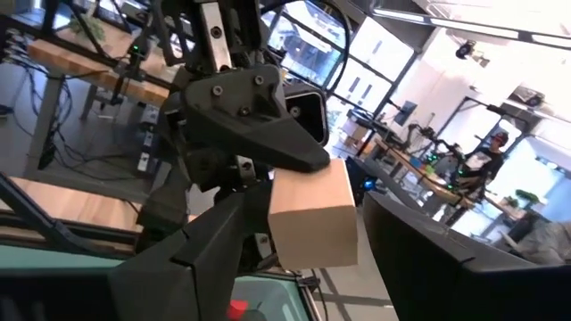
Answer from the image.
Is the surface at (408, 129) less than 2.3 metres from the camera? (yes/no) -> No.
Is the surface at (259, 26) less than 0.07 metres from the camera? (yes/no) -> No.
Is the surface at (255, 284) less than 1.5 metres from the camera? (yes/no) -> Yes.
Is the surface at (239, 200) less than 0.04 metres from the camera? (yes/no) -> No.
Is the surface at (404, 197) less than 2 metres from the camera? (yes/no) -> No.
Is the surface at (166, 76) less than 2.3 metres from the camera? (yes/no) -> Yes.
